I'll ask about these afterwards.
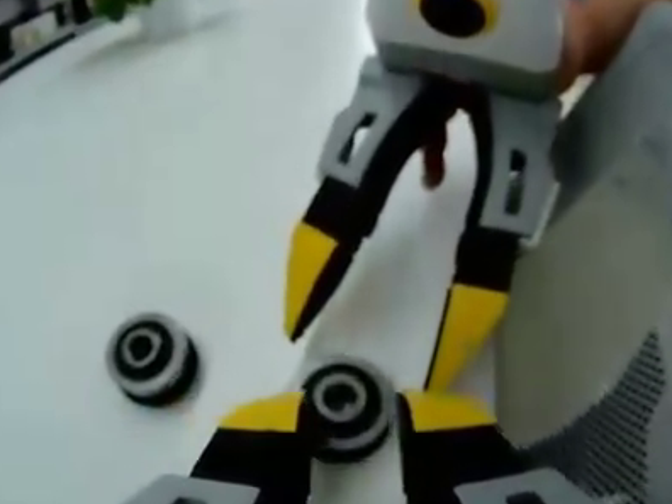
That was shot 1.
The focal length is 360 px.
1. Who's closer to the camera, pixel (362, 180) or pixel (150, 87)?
Pixel (362, 180).
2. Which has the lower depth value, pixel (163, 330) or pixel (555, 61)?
Pixel (555, 61).
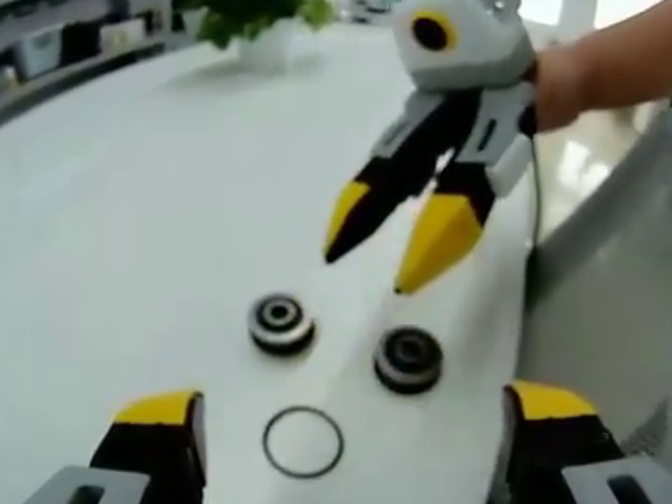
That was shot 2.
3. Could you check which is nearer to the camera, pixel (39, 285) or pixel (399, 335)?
Pixel (399, 335).
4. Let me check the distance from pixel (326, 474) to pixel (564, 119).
27.8 cm.
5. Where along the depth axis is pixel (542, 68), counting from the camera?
18.7 cm.
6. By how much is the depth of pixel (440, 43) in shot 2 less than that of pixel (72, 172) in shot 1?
10.1 cm.
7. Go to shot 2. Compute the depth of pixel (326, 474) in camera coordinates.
16.9 cm.
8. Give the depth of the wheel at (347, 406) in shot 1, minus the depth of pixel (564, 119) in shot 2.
-7.9 cm.
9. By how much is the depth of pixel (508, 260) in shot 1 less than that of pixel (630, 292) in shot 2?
7.8 cm.
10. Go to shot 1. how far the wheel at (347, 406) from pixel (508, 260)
8.3 cm.
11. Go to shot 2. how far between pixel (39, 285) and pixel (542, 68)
44.4 cm.
